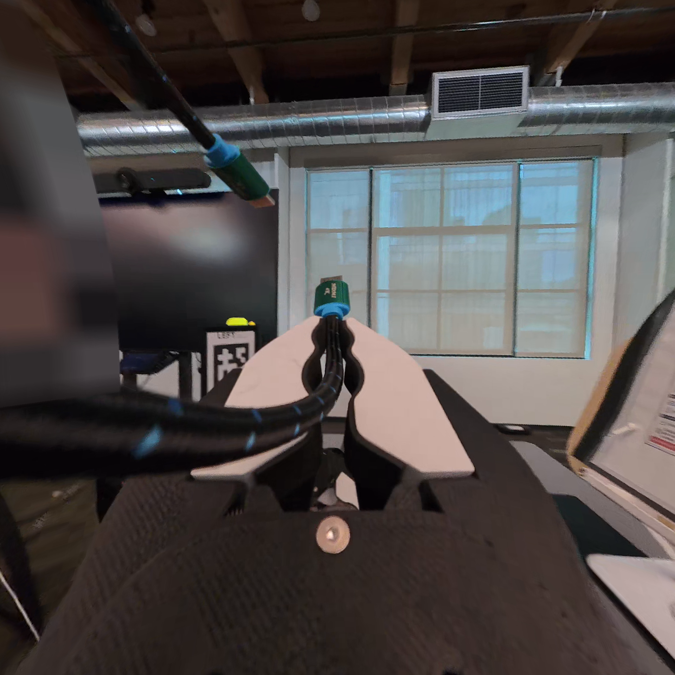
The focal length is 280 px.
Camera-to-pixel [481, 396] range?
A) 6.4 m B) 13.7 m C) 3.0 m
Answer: C
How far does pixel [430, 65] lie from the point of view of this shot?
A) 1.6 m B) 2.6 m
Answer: B
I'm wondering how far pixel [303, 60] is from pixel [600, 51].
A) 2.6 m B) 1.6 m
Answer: A
